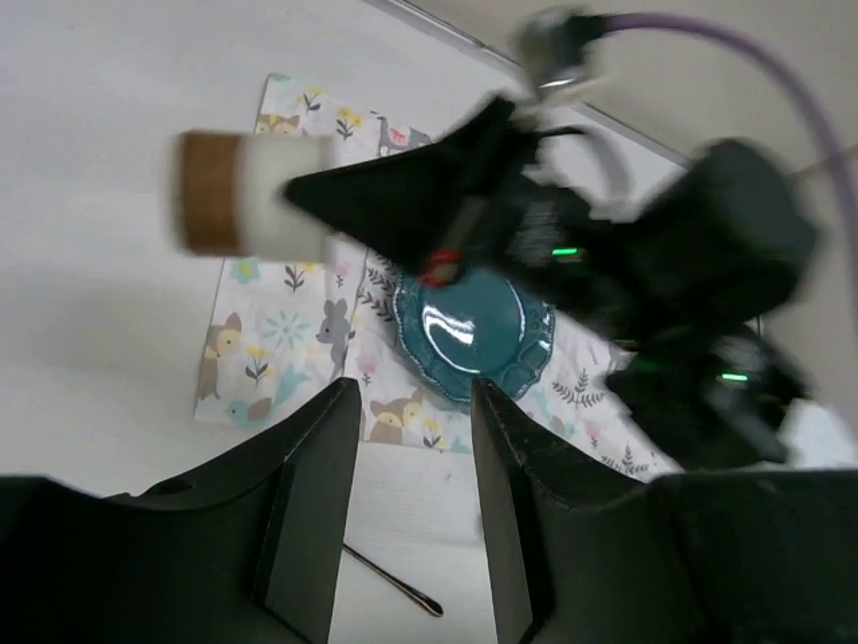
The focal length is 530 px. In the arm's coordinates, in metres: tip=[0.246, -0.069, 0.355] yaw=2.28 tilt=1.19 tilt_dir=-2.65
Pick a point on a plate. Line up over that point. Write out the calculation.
Plate: at (477, 328)
Where the gripper would land: (237, 437)
Gap right in the picture: about 0.242 m
Gap up in the picture: about 0.121 m
Picture right, in the arm's axes = (cos(yaw), sin(yaw)) = (cos(2.28), sin(2.28)) = (-0.651, 0.759)
Picture up, in the arm's axes = (-sin(yaw), cos(yaw)) = (-0.759, -0.651)
Move = gap right * picture right + gap up * picture up = 0.242 * (-0.651, 0.759) + 0.121 * (-0.759, -0.651) = (-0.249, 0.105) m
Target = tip + move = (0.246, -0.069) + (-0.249, 0.105) = (-0.003, 0.036) m
Distance to move = sqrt((-0.249)^2 + 0.105^2) = 0.270 m
Lined up already (within 0.02 m)? 0.270 >= 0.02, so no
